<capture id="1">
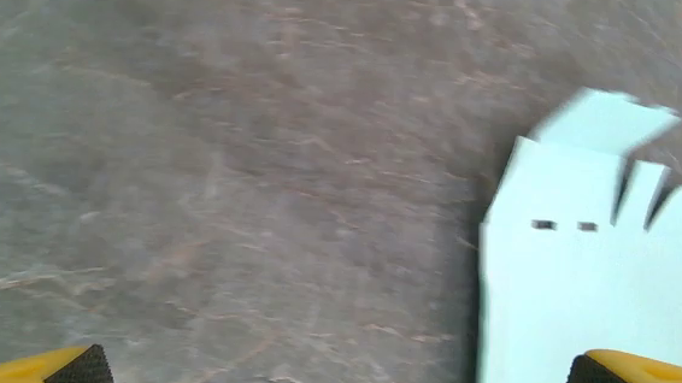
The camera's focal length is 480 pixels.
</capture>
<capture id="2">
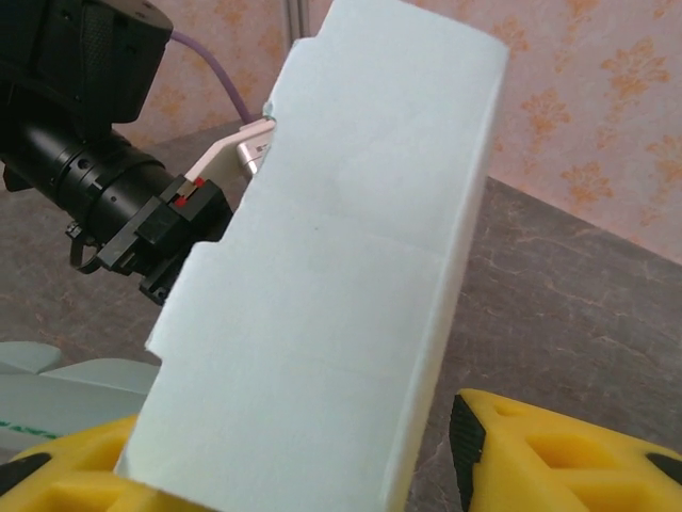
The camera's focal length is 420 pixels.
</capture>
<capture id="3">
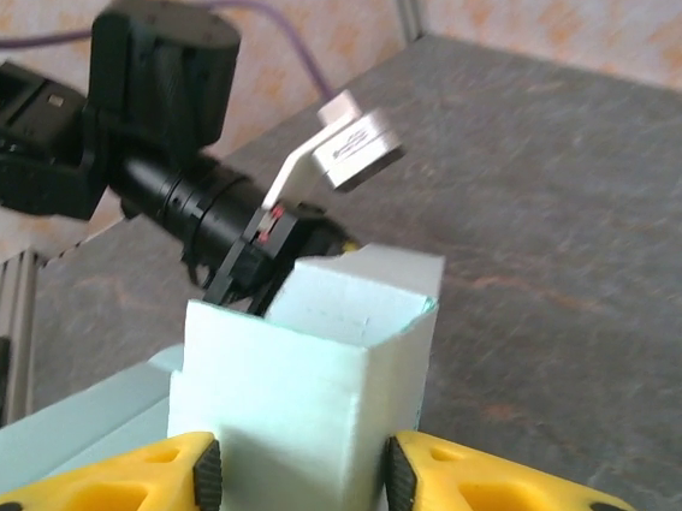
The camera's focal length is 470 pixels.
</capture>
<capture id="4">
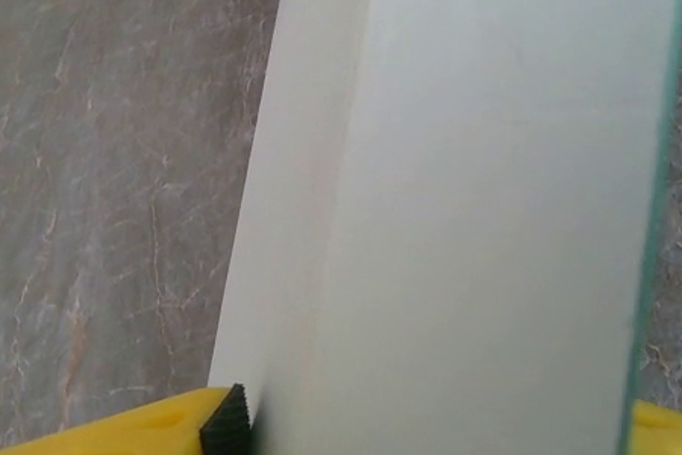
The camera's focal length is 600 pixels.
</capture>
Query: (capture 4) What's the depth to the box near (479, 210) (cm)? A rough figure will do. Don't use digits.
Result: Six centimetres.
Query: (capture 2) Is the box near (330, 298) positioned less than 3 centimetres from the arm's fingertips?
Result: No.
